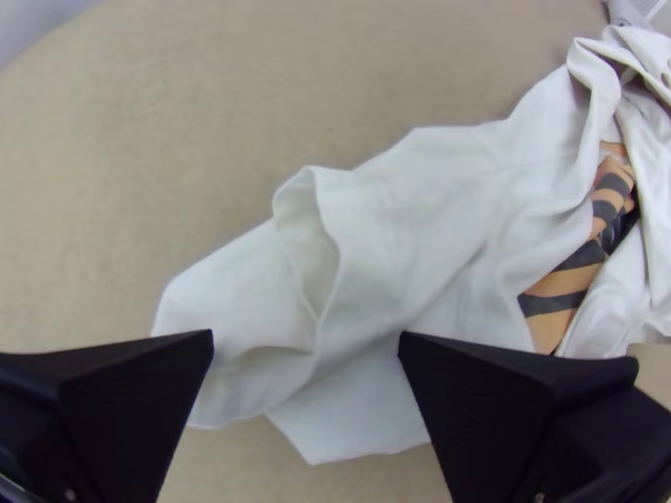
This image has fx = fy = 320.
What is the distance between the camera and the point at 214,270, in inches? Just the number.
4.9
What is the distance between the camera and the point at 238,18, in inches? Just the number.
7.5
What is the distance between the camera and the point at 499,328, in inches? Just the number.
5.0
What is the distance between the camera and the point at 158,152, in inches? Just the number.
6.6
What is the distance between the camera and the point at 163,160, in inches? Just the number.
6.6
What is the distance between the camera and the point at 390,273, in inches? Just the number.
4.9
